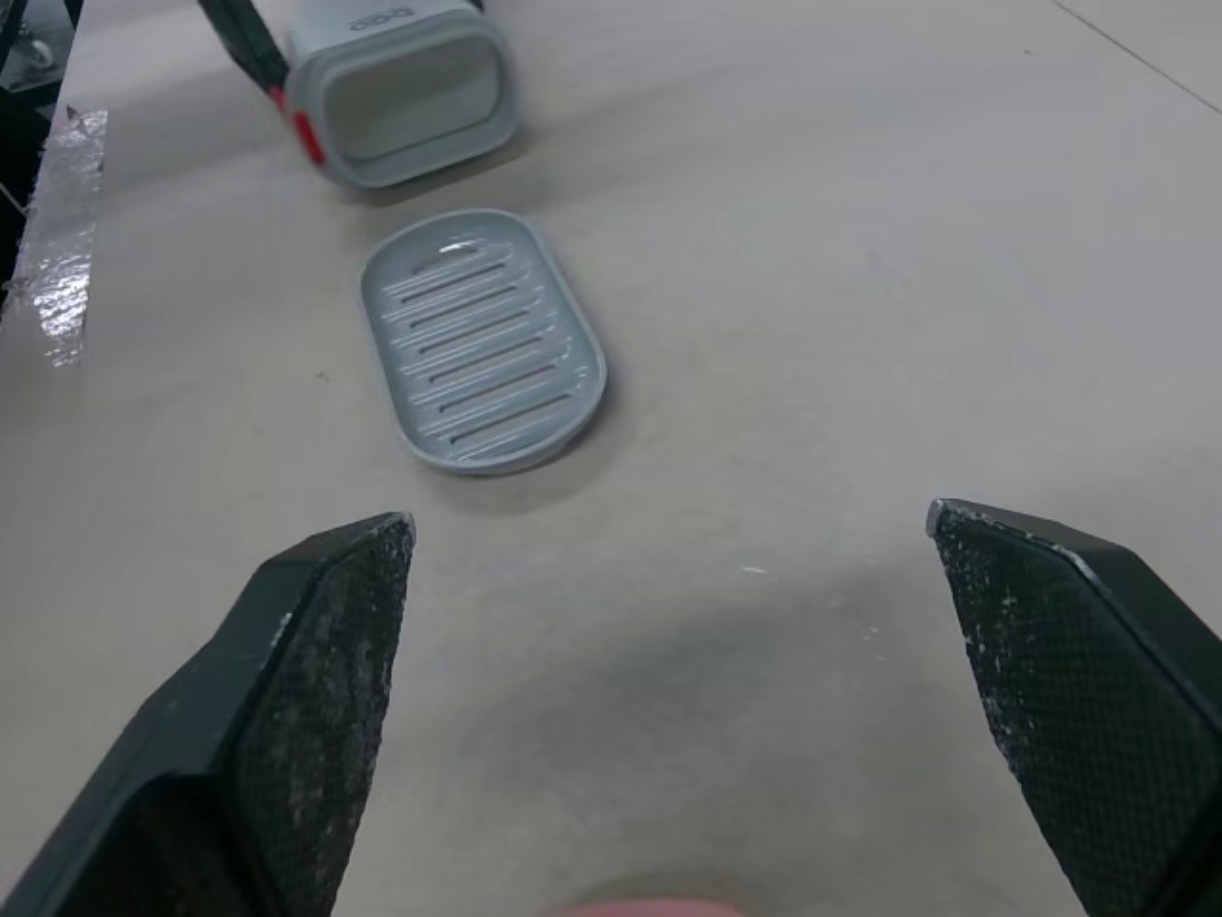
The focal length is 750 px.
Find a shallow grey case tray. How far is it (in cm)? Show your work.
Location: (489, 354)
Edge pixels: (387, 373), (579, 309)
Size in the image = sqrt((579 - 387)^2 + (373 - 309)^2) = 202 px
Physical size ≈ 5.4 cm
Distance = focal length * physical size / size in the image = 750 * 5.4 / 202 = 20.0 cm
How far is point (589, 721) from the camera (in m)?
0.14
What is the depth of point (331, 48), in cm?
22.2
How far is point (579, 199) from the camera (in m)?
0.23
